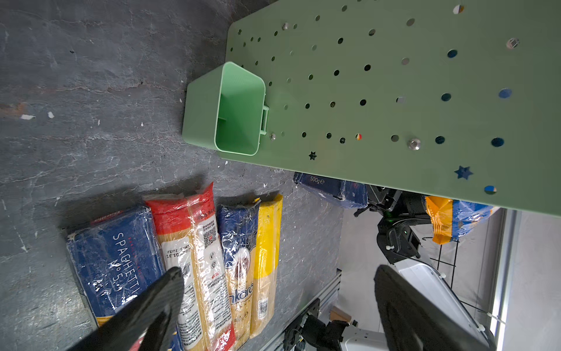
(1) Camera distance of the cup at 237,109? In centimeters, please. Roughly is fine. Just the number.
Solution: 27
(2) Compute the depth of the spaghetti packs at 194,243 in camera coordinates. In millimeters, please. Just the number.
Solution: 277
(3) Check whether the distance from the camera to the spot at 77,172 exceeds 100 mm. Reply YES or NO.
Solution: YES
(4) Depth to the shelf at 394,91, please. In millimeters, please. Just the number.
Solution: 166
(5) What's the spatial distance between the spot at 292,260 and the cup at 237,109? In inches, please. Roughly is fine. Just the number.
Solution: 17
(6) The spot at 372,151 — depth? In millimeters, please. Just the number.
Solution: 177
